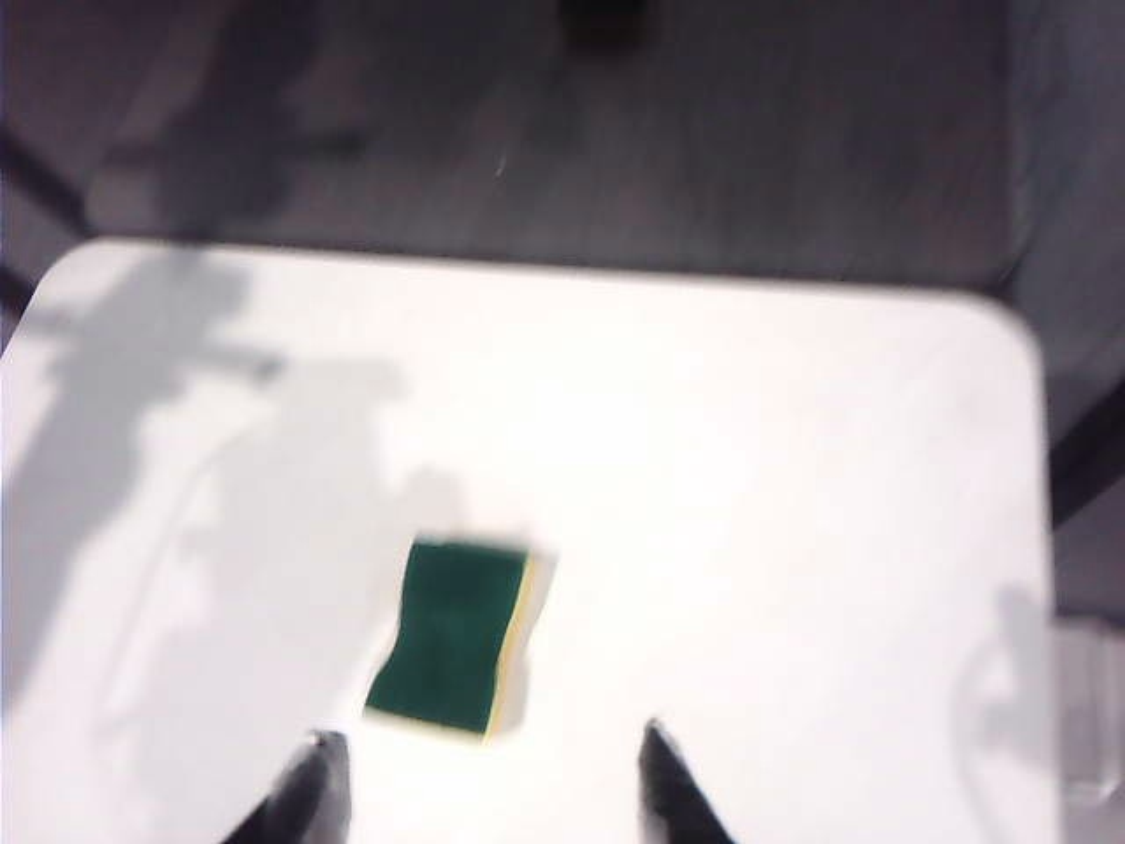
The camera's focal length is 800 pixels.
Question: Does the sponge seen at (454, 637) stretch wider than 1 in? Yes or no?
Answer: Yes

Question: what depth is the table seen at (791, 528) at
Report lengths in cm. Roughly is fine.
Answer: 46

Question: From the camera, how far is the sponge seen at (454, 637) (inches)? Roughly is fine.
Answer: 17

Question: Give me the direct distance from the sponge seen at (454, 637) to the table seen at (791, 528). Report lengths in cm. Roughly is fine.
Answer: 20

